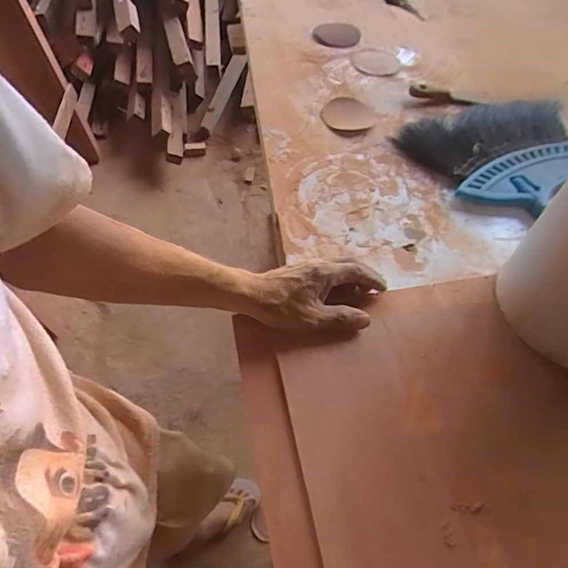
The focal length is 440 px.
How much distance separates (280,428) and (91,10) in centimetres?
197.2

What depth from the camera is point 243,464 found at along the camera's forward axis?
1.24 m

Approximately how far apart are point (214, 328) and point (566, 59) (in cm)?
115.5

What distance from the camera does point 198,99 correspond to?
79.99 inches

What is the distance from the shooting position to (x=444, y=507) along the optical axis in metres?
0.39

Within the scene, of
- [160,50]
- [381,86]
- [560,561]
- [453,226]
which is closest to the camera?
[560,561]

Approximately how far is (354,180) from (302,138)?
4.68 inches

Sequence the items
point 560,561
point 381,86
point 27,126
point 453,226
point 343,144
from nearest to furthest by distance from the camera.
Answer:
point 27,126 → point 560,561 → point 453,226 → point 343,144 → point 381,86

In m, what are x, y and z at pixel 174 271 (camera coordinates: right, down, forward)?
(-0.108, -0.012, 0.435)

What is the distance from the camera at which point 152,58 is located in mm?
1910

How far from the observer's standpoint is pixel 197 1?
2031 mm

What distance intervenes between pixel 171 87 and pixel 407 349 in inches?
70.45

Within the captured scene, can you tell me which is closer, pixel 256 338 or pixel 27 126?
pixel 27 126

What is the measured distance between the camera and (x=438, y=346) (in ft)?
1.58

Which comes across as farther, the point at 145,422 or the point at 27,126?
the point at 145,422

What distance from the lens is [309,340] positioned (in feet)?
1.54

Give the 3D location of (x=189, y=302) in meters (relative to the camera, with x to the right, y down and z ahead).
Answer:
(-0.099, 0.020, 0.462)

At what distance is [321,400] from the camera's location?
0.44m

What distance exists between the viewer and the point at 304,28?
889mm

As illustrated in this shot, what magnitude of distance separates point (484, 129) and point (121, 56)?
172.6 centimetres

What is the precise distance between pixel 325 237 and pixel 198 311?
888mm

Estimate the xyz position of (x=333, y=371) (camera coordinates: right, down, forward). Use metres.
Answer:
(0.052, 0.092, 0.463)

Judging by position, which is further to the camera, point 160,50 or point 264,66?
point 160,50
